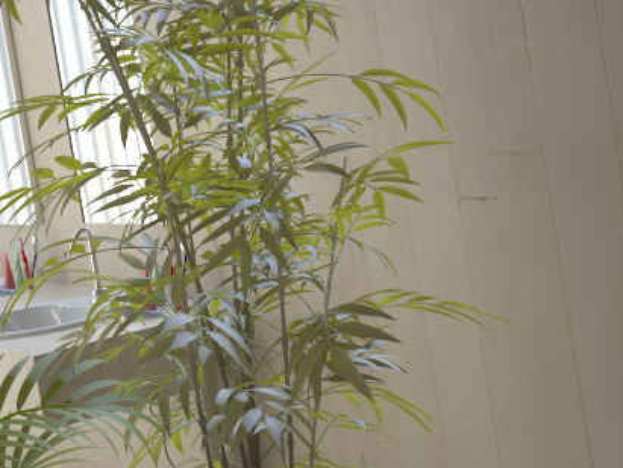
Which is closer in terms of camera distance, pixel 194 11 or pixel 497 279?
pixel 194 11

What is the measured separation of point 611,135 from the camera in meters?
2.09

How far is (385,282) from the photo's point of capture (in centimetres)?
276

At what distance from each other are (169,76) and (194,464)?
1.64m

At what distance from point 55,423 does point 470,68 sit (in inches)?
37.9

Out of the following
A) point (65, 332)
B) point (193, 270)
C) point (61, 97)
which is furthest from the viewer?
point (65, 332)

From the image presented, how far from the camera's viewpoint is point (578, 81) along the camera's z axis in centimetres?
213

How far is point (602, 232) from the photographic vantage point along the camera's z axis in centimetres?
216

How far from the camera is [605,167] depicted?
6.96 ft

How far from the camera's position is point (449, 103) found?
2450 millimetres

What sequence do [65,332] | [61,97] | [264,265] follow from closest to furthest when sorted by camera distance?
[61,97], [264,265], [65,332]

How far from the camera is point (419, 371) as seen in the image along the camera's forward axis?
107 inches

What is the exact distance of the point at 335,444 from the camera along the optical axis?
3082mm

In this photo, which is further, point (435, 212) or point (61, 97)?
point (435, 212)

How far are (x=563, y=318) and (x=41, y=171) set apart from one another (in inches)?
36.1

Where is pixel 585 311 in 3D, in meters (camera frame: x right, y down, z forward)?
(0.46, 0.13, 2.23)

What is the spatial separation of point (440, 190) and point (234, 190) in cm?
57

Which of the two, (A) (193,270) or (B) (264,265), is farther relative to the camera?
(B) (264,265)

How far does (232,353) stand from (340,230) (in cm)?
33

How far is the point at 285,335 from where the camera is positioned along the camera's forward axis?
2.12 metres

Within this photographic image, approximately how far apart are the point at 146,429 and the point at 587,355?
1.76m

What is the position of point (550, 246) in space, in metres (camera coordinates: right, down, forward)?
(0.41, 0.02, 2.28)

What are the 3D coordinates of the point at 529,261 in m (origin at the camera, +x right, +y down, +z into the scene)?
(0.38, 0.05, 2.34)
